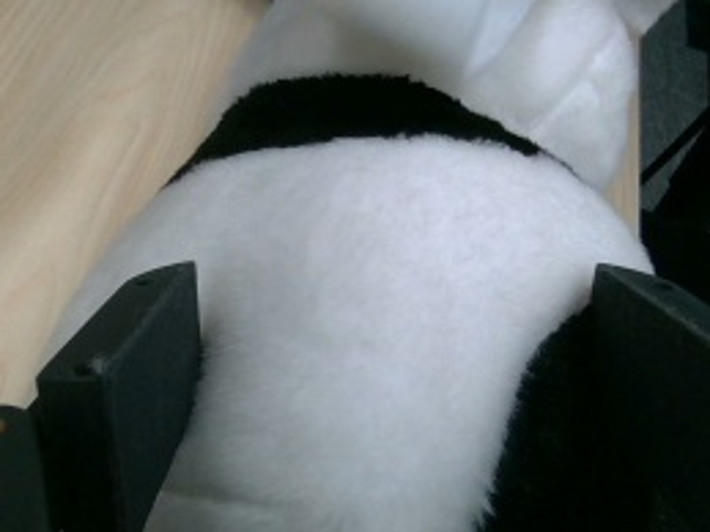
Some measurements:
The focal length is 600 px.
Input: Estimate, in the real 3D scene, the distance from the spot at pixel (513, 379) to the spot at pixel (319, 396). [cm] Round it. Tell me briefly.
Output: I get 3 centimetres.
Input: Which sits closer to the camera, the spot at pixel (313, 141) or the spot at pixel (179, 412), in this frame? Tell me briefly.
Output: That would be the spot at pixel (179, 412).
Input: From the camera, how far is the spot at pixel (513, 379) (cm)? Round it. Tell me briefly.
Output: Approximately 9 centimetres.
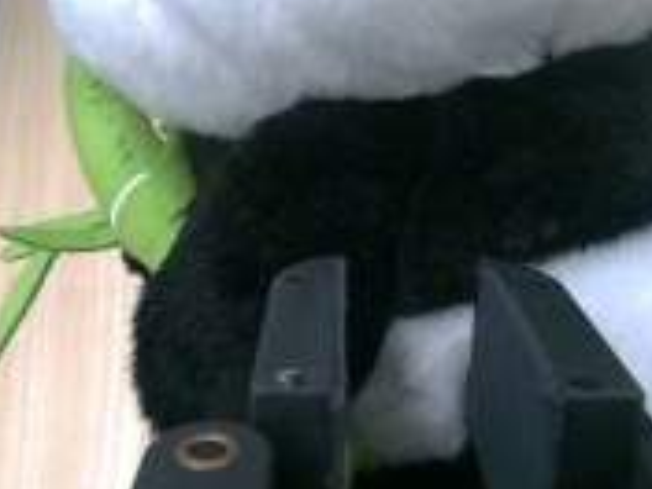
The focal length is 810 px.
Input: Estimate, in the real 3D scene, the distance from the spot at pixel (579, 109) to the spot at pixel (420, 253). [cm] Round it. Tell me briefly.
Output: I get 4 centimetres.
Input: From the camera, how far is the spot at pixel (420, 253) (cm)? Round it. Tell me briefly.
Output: Approximately 14 centimetres.
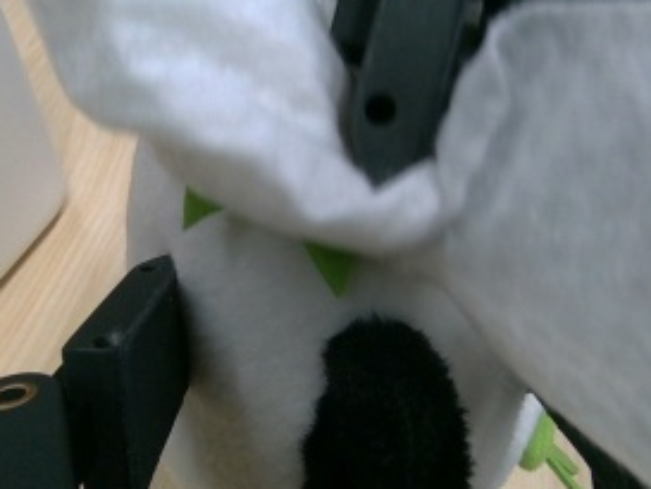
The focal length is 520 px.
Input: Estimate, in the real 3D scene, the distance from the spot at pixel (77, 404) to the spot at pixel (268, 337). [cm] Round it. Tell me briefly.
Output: I get 3 centimetres.
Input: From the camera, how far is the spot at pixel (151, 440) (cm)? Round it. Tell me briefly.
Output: Approximately 8 centimetres.
